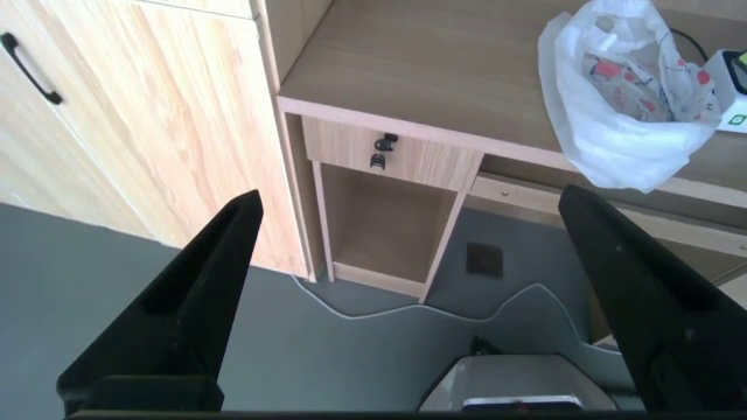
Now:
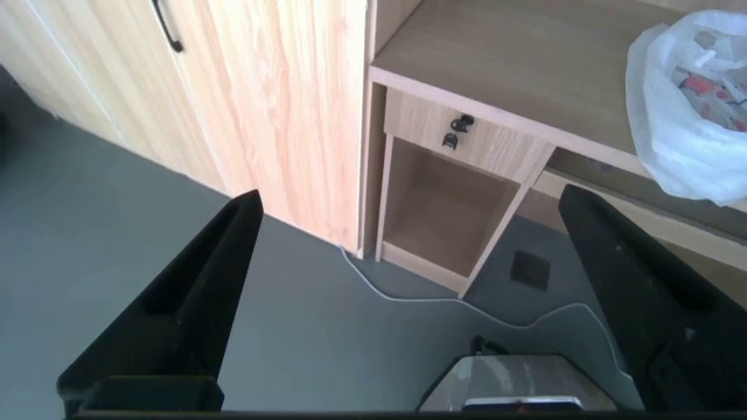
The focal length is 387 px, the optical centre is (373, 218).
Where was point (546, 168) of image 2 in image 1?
[479, 174]
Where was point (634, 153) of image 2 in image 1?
[559, 151]
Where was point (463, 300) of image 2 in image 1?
[425, 304]
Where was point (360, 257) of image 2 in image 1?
[313, 281]
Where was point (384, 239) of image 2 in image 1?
[334, 260]
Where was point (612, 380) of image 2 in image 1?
[576, 354]
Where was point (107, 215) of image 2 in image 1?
[19, 288]
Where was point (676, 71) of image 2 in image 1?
[585, 59]
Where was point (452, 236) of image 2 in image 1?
[402, 243]
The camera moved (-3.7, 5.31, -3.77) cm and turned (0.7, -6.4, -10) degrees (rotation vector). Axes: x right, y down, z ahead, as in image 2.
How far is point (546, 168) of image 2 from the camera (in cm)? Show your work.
Same point in image 1: (479, 174)
Lens distortion: small
With the camera's turn undone = (479, 174) rotated by (-0.7, 6.4, 10) degrees = (533, 201)
Disparity in y = 201 - 168 = 33 px
Pixels from centre = 201 - 218 = -17 px
Depth = (focal length * move down - pixels from centre * move ahead) / disparity = (387 * 5.31 - (-17) * (-3.77)) / 33 = (2054.97 - 64.09) / 33 = 1990.88 / 33 = 60.3 cm
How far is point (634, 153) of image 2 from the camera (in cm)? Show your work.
Same point in image 1: (559, 151)
Lens distortion: small
With the camera's turn undone = (559, 151) rotated by (-0.7, 6.4, 10) degrees = (624, 191)
Disparity in y = 191 - 153 = 38 px
Pixels from centre = 191 - 218 = -27 px
Depth = (focal length * move down - pixels from centre * move ahead) / disparity = (387 * 5.31 - (-27) * (-3.77)) / 38 = (2054.97 - 101.79) / 38 = 1953.18 / 38 = 51.4 cm
